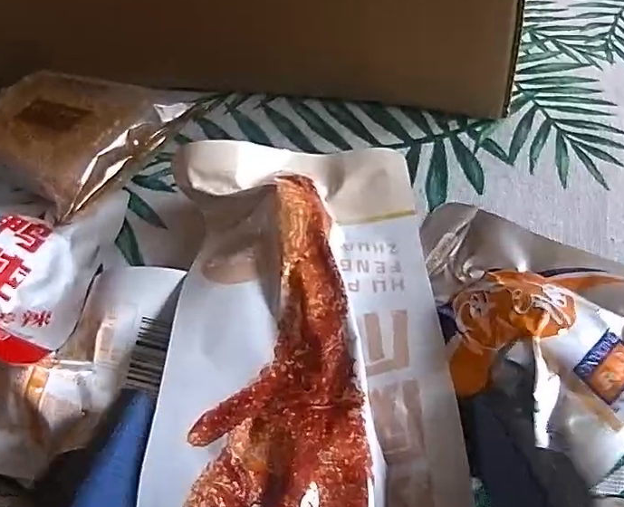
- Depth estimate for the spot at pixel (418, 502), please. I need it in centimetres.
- 9.5 centimetres
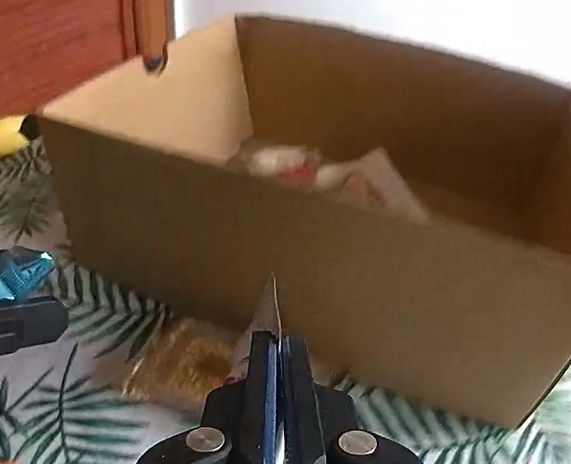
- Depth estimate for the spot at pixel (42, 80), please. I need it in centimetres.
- 95.5 centimetres
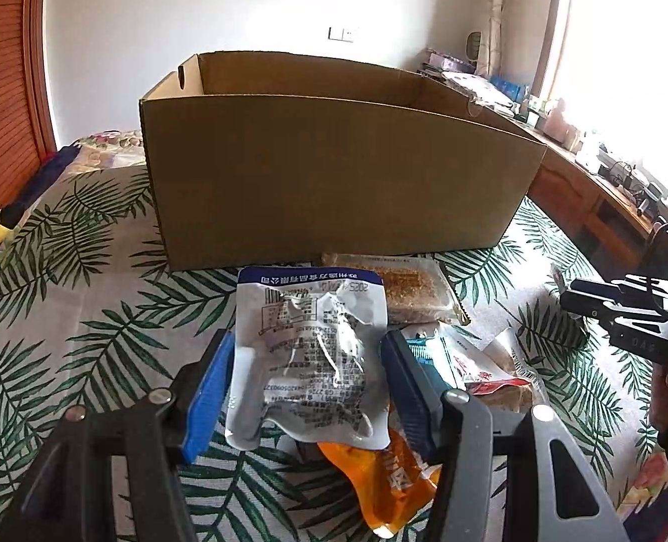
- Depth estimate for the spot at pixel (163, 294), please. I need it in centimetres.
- 18.0 centimetres
